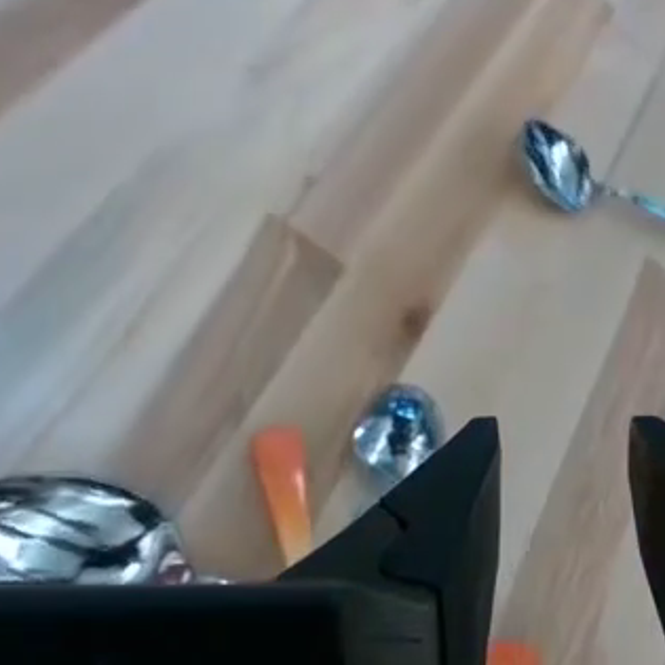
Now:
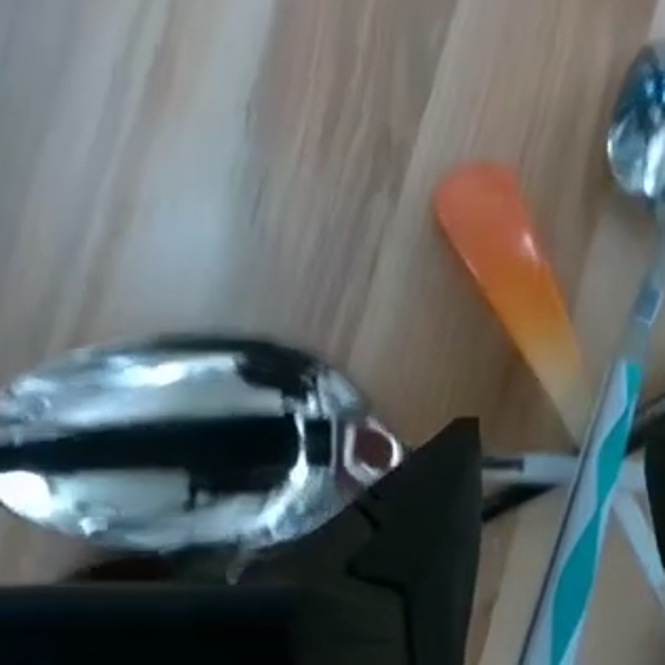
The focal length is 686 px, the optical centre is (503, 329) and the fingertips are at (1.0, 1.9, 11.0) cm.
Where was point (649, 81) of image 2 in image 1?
[393, 401]
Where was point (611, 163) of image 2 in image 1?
[354, 443]
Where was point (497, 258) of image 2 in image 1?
[278, 481]
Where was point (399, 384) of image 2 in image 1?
[201, 538]
